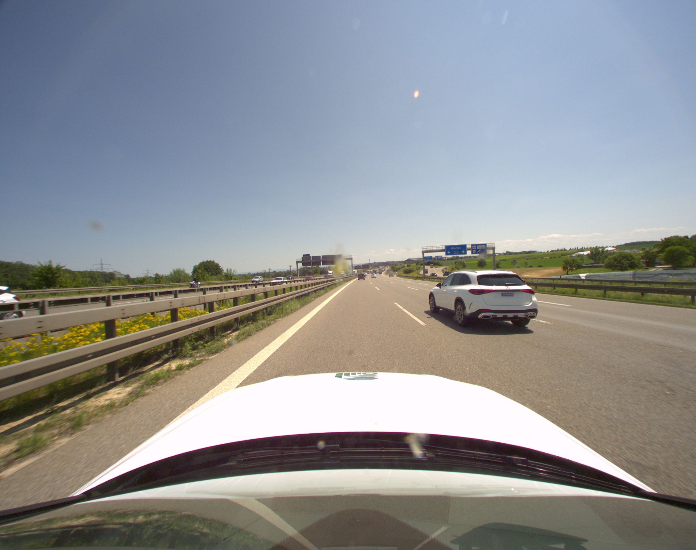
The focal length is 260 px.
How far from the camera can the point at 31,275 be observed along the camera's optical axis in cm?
2697

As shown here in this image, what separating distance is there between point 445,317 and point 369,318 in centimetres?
266

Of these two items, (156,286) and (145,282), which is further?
(145,282)

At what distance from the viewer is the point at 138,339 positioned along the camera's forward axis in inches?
154

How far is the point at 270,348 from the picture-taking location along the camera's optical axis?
552 cm

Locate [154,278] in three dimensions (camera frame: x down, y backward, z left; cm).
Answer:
(73, -4138, 3156)

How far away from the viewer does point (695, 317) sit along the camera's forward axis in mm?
8501

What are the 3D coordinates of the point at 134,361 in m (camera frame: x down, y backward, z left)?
(1.52, -4.54, 3.81)

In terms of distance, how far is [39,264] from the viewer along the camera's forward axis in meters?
27.6

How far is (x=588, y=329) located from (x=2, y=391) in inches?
418

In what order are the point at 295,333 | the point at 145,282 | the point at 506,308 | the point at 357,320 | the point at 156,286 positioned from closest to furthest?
the point at 506,308 → the point at 295,333 → the point at 357,320 → the point at 156,286 → the point at 145,282

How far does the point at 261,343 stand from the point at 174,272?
177 feet

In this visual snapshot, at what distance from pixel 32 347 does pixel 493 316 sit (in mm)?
8575

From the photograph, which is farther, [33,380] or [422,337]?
[422,337]

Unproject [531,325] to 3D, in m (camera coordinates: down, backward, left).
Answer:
(1.16, -5.83, -4.01)

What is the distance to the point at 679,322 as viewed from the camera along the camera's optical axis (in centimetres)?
774

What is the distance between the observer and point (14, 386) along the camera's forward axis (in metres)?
2.51

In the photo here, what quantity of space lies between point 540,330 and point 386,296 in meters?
12.5

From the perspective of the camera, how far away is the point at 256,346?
5.78 m

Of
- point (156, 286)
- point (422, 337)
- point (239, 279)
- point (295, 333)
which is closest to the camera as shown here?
point (422, 337)

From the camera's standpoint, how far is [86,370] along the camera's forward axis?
10.2 ft

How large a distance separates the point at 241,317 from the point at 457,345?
22.6 ft

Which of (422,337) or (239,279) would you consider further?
(239,279)
